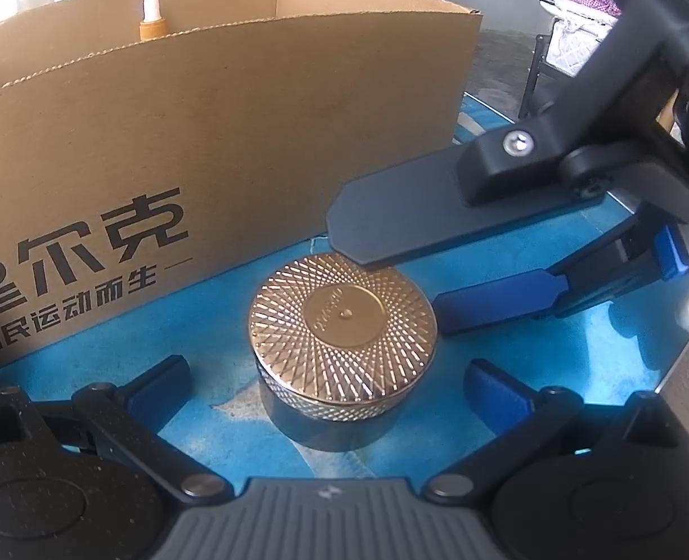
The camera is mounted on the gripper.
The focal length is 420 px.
Question: what depth is the surface at (440, 101) at
Roughly is fine.
Answer: 8 inches or so.

Question: Which has more distance from the camera: the surface at (186, 71) or the surface at (553, 363)?
Answer: I'd go with the surface at (553, 363).

Question: Would you say the surface at (559, 418) or the surface at (125, 235) is farther from the camera?
Answer: the surface at (125, 235)

Question: Are the camera and the surface at (329, 473) separated by more than 10 inches?
Answer: no

Question: What's the z-distance of the surface at (509, 0) from the camera? Roughly is fine.
Answer: Looks like 101 inches.

Question: Give me the direct distance from the surface at (125, 235) to the surface at (509, 0). Roughly is fine.
Answer: Around 139 inches.

Question: How much is the distance from the surface at (559, 418) to the surface at (186, 71)? Roughly is fine.
Answer: About 6 inches apart.

